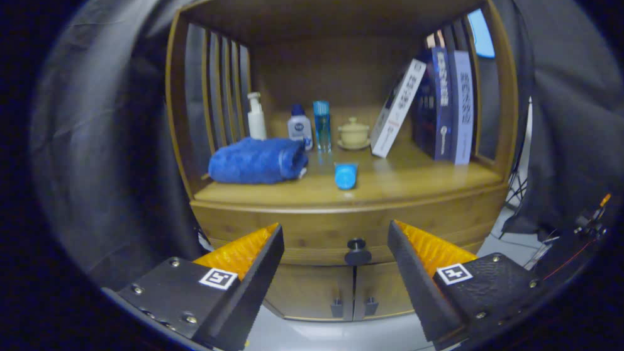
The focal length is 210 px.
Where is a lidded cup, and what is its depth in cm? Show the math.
Location: (354, 134)
Edges: (338, 133), (368, 134)
Size in the image = √((368 - 338)² + (134 - 133)²) = 30 px
Actual size ≈ 7.5 cm
Distance from the camera = focal length × actual size / size in the image = 210 × 7.5 / 30 = 52.5 cm
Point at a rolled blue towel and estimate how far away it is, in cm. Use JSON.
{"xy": [256, 160], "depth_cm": 32.0}
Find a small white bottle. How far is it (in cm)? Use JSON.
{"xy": [300, 126], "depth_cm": 52.2}
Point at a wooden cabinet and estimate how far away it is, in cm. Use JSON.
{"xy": [243, 216], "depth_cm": 26.6}
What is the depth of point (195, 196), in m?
0.28
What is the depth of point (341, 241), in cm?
27.3
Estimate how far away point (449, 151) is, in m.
0.38
